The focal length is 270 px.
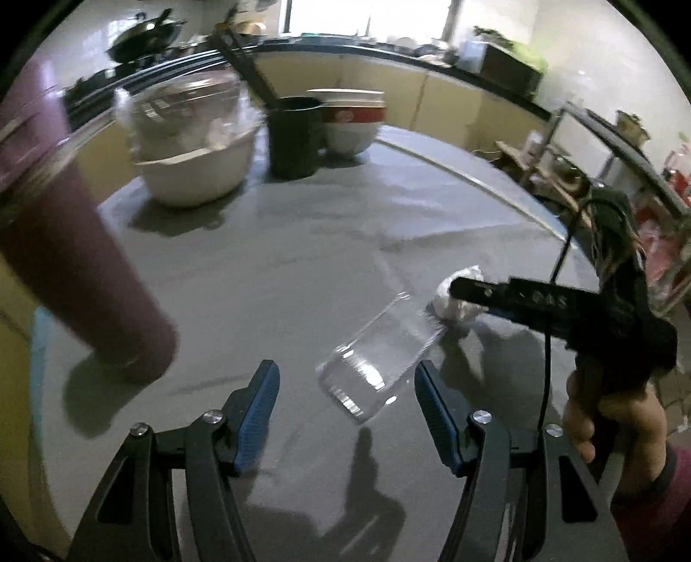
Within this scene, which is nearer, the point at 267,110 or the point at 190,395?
the point at 190,395

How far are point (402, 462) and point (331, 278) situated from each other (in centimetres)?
16.4

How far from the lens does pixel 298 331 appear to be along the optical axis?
0.672 feet

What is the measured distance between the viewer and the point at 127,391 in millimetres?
149

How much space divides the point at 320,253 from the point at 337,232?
0.04m

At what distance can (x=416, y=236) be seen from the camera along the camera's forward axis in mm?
288

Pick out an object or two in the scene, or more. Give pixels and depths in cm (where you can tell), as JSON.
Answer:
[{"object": "tall purple tumbler", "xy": [82, 267]}, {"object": "red-and-white bowl", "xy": [350, 120], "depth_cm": 29.8}, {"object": "ball", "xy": [448, 307], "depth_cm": 20.5}, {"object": "grey table", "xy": [267, 276], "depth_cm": 23.1}, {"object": "clear plastic cup", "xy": [379, 358]}, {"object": "clear lid", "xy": [194, 143]}]

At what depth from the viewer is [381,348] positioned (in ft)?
0.68

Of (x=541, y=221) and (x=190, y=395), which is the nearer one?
(x=190, y=395)

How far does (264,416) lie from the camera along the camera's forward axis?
9.1cm

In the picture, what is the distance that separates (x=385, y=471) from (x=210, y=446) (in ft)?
0.45

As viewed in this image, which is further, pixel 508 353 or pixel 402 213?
pixel 402 213

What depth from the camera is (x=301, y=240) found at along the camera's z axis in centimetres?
26.2

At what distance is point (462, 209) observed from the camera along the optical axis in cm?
34.2

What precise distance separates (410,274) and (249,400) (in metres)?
0.20

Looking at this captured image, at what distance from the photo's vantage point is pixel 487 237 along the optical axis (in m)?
0.31

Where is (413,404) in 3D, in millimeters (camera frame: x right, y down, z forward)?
(52, 81, 182)

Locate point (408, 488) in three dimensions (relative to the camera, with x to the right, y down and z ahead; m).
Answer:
(0.045, 0.132, 0.145)
